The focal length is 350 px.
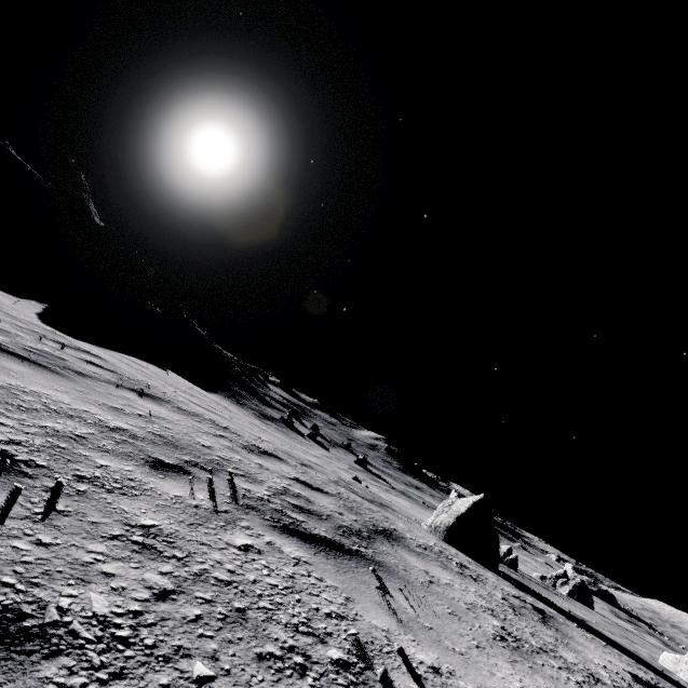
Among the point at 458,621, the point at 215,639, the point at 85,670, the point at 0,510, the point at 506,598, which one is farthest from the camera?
the point at 506,598

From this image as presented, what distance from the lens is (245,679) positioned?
1.13 m

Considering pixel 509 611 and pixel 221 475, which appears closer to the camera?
pixel 221 475

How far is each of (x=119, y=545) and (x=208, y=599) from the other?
1.50 feet

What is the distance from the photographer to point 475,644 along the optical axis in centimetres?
228

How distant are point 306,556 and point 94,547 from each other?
1350 mm

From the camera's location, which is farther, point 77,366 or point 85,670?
point 77,366

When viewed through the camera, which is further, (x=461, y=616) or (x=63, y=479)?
(x=461, y=616)

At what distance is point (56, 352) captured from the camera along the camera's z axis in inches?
207

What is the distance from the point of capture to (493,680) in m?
1.90

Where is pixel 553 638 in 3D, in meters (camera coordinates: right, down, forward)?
(2.05, 2.90, 3.36)

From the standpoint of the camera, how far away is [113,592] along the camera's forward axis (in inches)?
48.5

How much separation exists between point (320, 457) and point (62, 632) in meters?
27.5

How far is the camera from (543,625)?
3679 millimetres

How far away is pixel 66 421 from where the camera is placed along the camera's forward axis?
8.60 ft

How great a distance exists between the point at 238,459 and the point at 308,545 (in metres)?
1.85

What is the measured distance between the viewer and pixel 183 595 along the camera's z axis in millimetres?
1379

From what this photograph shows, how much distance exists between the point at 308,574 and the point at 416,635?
0.70m

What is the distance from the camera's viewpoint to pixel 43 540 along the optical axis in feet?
4.32

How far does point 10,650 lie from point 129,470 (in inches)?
60.8

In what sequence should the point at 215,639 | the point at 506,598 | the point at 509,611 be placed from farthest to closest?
the point at 506,598
the point at 509,611
the point at 215,639

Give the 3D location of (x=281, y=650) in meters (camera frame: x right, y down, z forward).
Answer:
(-0.24, 1.20, 1.34)

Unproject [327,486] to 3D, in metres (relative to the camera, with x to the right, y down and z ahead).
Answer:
(-0.25, 2.20, 5.27)
